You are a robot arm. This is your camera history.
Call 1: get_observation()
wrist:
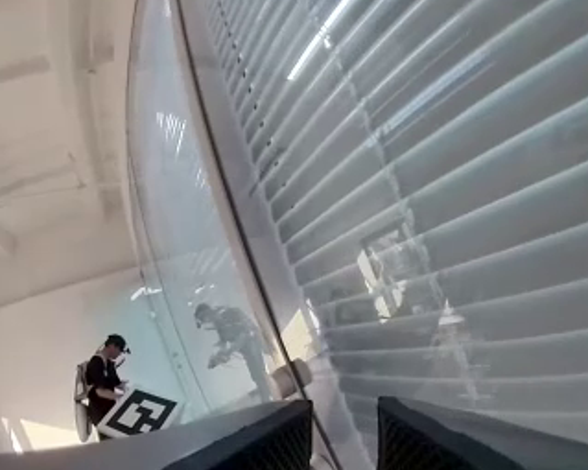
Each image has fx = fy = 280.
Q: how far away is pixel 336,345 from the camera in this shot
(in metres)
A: 0.250m
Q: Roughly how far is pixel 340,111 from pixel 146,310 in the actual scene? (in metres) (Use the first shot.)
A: 4.712m
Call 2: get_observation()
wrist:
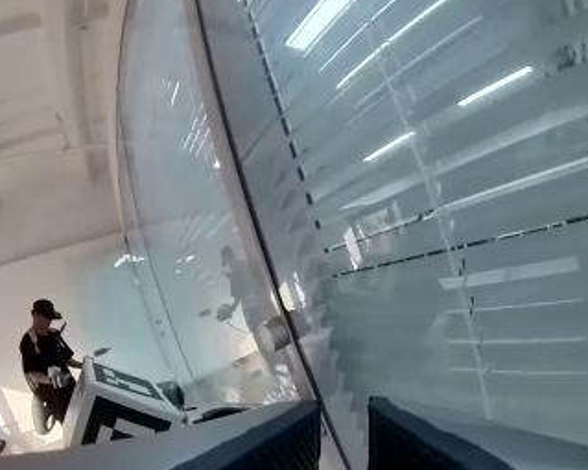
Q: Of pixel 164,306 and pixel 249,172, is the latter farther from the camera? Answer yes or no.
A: No
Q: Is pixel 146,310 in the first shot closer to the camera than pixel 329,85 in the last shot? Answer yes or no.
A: No
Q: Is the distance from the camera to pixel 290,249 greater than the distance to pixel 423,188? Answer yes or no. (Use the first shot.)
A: Yes
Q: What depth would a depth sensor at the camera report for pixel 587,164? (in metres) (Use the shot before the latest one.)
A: 0.072m
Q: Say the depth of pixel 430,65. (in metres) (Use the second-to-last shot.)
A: 0.122m
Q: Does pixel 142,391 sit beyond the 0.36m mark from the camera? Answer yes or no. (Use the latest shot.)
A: No
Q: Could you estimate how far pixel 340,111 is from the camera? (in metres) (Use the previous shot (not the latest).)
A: 0.188m
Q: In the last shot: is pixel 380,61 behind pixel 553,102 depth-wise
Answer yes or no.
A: Yes
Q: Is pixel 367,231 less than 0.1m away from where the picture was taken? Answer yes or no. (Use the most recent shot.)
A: No
